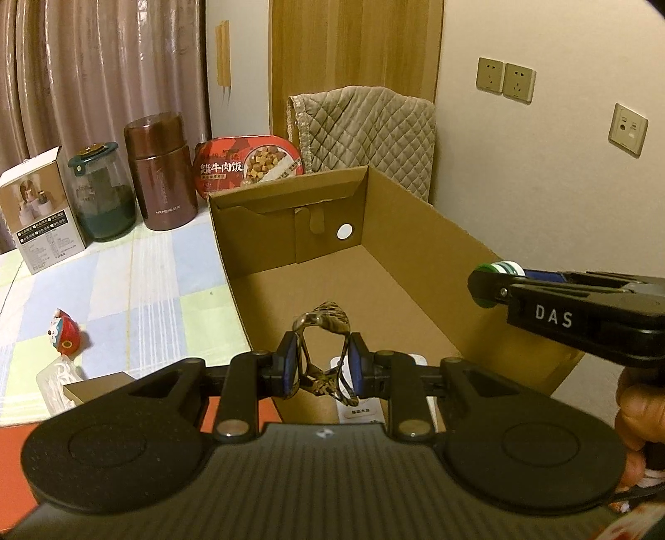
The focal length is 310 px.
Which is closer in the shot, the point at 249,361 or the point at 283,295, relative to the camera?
the point at 249,361

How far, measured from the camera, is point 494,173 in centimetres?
71.8

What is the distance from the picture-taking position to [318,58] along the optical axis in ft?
1.88

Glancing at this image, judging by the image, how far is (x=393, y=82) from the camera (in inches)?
27.42

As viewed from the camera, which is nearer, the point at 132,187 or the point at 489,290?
the point at 489,290

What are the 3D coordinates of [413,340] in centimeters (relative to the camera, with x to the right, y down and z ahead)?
(10.1, 8.6, 33.6)

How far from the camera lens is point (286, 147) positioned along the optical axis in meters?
0.53

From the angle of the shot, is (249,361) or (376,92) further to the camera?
(376,92)

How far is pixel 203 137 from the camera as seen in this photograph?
4.155ft

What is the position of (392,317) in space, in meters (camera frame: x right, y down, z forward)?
(0.082, 0.063, 0.364)

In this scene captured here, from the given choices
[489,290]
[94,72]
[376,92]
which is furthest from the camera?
[94,72]

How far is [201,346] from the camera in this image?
323 mm

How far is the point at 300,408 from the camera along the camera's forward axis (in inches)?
10.57

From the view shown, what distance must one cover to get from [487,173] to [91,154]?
0.91m

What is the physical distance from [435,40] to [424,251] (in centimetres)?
72.9

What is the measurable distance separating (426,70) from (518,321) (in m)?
0.84

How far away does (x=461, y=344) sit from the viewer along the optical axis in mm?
315

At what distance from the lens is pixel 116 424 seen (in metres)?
0.05

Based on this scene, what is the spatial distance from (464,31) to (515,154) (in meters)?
0.38

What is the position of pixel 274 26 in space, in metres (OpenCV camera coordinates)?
(-0.100, -0.483, 0.488)

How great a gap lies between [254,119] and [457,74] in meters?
0.57

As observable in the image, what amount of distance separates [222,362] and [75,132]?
4.414 feet

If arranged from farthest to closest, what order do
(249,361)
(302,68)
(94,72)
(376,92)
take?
(94,72) > (376,92) > (302,68) > (249,361)
